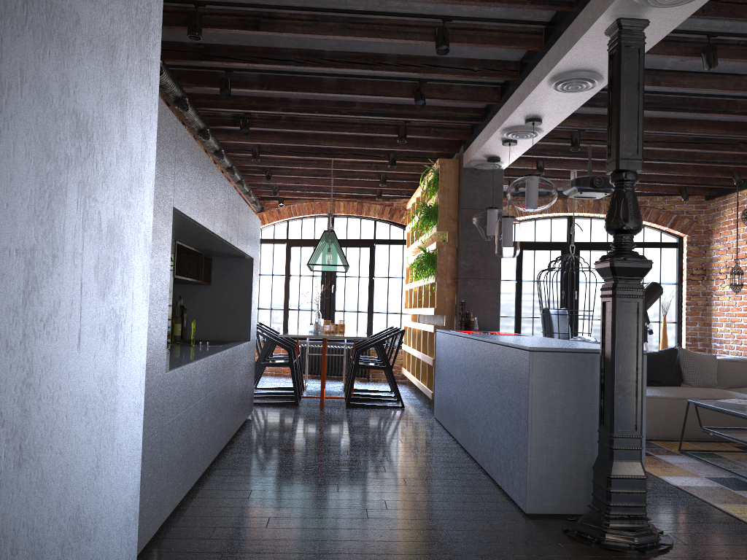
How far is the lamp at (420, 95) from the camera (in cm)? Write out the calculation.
Edge pixels: (418, 81), (422, 108)
Physical size ≈ 19.9 cm
Apparent size = √((422 - 418)² + (108 - 81)²) = 27 px
Focal length ≈ 650 px
Distance = focal length · physical size / apparent size = 650 · 19.9 / 27 = 479.1 cm
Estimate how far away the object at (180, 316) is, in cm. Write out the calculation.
Edge pixels: (179, 295), (179, 343)
Physical size ≈ 39.9 cm
Apparent size = 343 - 295 = 48 px
Distance = focal length · physical size / apparent size = 650 · 39.9 / 48 = 540.3 cm
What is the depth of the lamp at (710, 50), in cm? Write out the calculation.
Edge pixels: (707, 34), (711, 69)
Physical size ≈ 21.0 cm
Apparent size = √((711 - 707)² + (69 - 34)²) = 35 px
Distance = focal length · physical size / apparent size = 650 · 21.0 / 35 = 390.0 cm
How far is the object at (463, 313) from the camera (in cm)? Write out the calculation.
Edge pixels: (463, 300), (462, 331)
Physical size ≈ 28.4 cm
Apparent size = √((463 - 462)² + (331 - 300)²) = 31 px
Distance = focal length · physical size / apparent size = 650 · 28.4 / 31 = 595.5 cm
